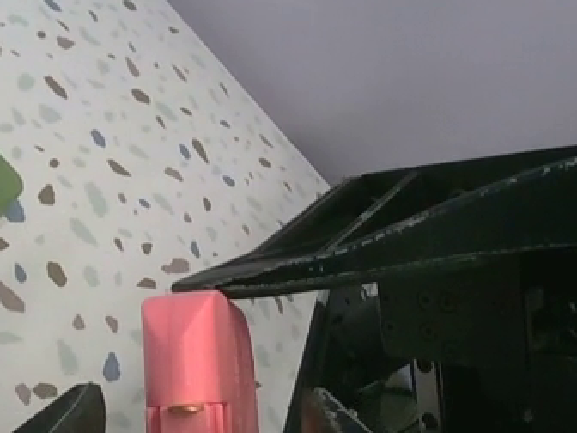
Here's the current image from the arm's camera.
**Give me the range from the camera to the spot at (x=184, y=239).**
481 mm.

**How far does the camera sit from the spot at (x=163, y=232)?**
466 mm.

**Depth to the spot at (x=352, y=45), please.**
750 mm.

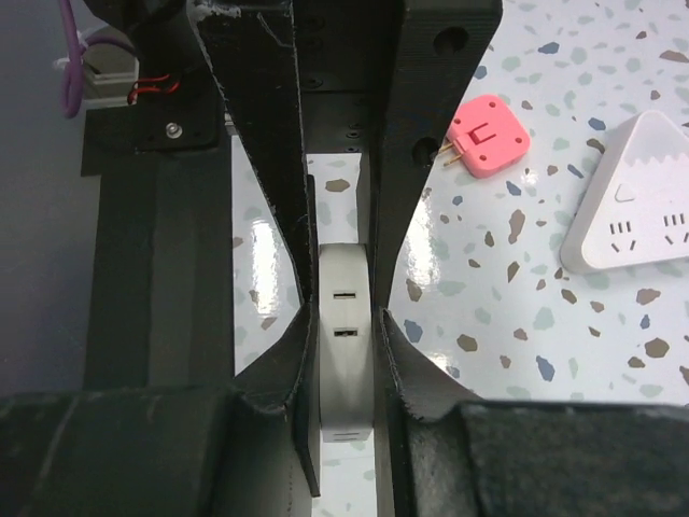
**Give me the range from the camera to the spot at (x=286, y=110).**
106 mm.

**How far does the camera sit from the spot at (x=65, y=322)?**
322 mm.

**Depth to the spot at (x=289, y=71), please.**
97 mm.

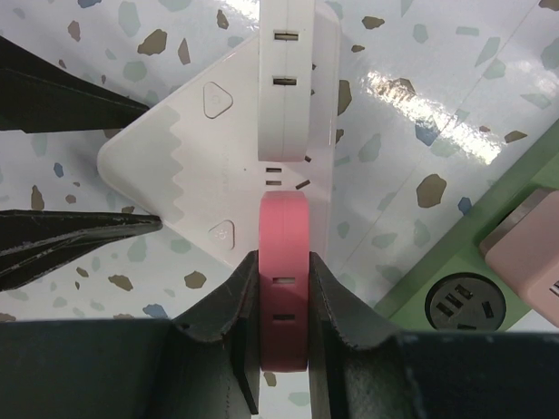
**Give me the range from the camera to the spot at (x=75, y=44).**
219 mm.

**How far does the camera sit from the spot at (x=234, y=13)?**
194 mm.

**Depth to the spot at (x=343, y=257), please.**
210 mm.

